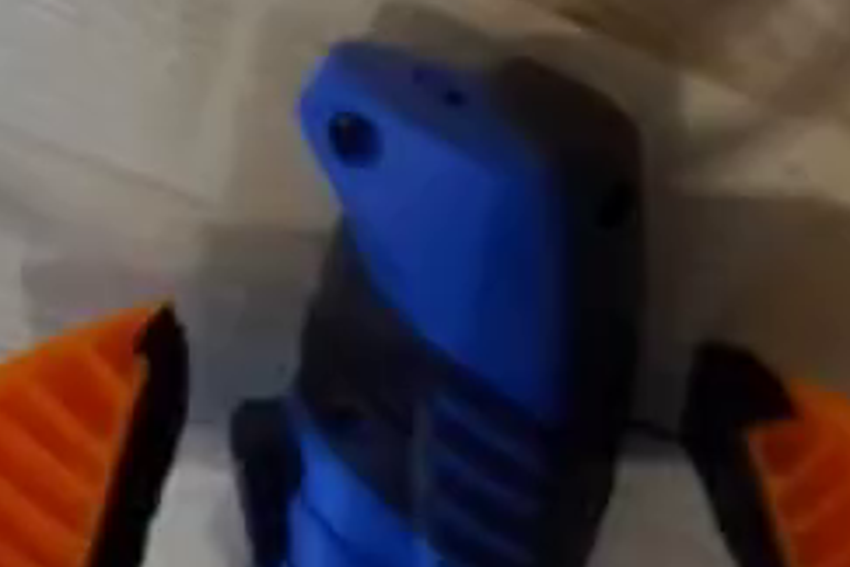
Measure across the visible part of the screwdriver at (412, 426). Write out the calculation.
Physical span ≈ 5.7 cm
Edge pixels: (244, 404), (618, 455)
Span in pixels = √((618 − 244)² + (455 − 404)²) = 377 px
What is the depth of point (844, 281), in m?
0.190
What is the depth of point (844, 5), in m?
0.170
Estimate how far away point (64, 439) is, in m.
0.175
